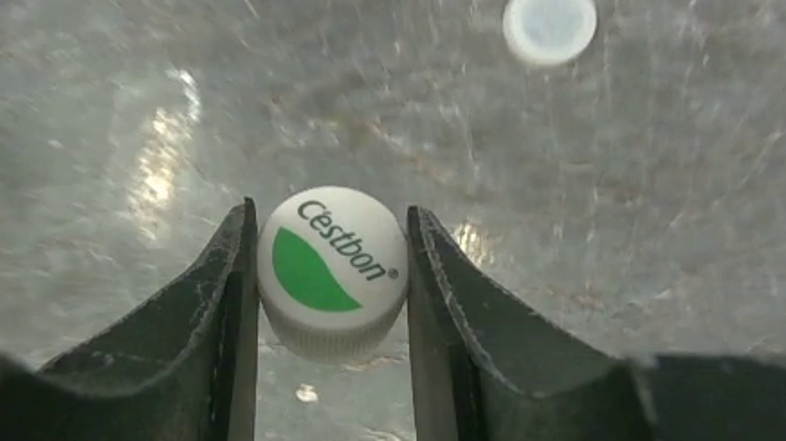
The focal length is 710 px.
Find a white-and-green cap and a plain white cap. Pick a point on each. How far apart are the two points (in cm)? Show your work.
White-and-green cap: pixel (329, 267), depth: about 11.5 cm
Plain white cap: pixel (550, 20), depth: about 25.4 cm
Offset across the image: about 9.8 cm
Depth offset = 25.4 - 11.5 = 13.9 cm
Distance = sqrt(offset across the image^2 + depth offset^2) = sqrt(9.8^2 + 13.9^2) = 17.0 cm
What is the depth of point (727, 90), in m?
0.262
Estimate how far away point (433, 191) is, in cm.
26.5
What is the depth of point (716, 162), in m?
0.261
